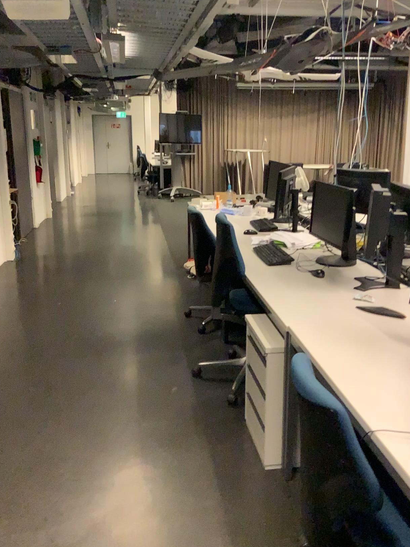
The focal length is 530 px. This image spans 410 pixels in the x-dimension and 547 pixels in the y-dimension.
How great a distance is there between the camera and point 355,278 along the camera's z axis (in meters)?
2.93

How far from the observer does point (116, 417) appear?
2.94m

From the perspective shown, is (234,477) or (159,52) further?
(159,52)

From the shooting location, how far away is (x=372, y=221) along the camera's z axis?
291 cm

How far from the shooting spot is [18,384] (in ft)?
10.8

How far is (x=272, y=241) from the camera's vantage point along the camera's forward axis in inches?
154

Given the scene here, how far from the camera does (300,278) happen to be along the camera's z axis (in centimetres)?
295

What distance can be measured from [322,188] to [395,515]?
7.05ft

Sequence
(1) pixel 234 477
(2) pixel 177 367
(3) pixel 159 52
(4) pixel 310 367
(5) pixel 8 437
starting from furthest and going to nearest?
1. (3) pixel 159 52
2. (2) pixel 177 367
3. (5) pixel 8 437
4. (1) pixel 234 477
5. (4) pixel 310 367

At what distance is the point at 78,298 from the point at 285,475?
9.78 feet

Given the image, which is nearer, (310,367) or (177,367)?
(310,367)

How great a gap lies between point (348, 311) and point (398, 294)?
0.40 meters

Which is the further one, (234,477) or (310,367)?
(234,477)

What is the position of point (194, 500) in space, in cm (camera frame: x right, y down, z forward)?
(-4, 96, 231)

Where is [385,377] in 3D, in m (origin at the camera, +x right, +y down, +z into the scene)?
(0.61, 0.35, 1.81)

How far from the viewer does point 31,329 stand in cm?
421

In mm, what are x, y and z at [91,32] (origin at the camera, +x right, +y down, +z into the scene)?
(-735, -1560, 3405)

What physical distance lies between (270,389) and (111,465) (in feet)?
2.71

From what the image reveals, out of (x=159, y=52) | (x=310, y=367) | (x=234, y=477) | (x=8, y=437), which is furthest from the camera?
(x=159, y=52)

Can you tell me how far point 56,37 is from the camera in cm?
328

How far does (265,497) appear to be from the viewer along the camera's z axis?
2.33 meters

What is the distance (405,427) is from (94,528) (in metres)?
1.31

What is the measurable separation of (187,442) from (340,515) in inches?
49.8
